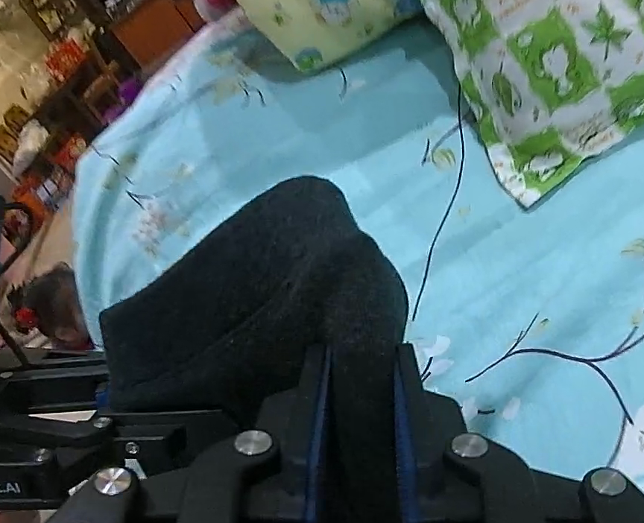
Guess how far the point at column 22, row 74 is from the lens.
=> 3721 mm
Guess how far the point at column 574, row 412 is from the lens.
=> 160 mm
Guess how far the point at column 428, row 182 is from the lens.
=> 271 mm
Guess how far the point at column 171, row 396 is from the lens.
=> 147 mm
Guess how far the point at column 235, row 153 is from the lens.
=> 356 mm
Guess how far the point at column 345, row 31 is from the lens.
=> 320 mm
